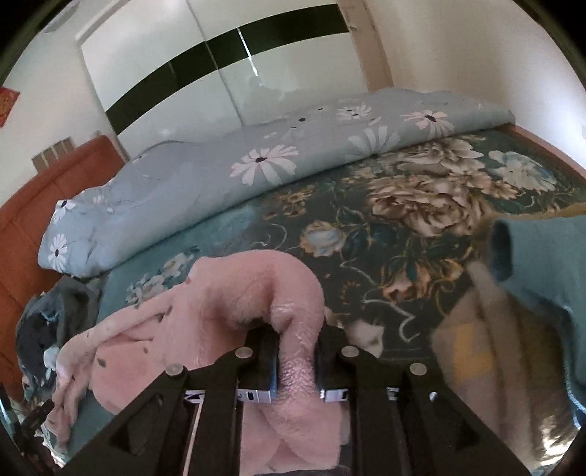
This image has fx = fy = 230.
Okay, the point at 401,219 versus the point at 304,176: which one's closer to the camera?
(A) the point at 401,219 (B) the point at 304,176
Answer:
A
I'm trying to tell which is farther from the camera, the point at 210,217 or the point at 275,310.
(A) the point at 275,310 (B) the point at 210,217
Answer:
B
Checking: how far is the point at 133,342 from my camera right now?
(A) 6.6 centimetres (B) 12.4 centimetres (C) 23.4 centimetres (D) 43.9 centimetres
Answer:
C
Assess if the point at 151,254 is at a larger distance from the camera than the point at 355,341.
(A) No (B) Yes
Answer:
B
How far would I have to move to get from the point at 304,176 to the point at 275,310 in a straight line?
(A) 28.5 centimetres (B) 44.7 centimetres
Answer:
B
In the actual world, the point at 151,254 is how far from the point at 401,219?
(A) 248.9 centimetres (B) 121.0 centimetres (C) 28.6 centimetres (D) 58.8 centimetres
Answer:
D
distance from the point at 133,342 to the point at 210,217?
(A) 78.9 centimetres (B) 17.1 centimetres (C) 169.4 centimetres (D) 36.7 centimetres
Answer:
D
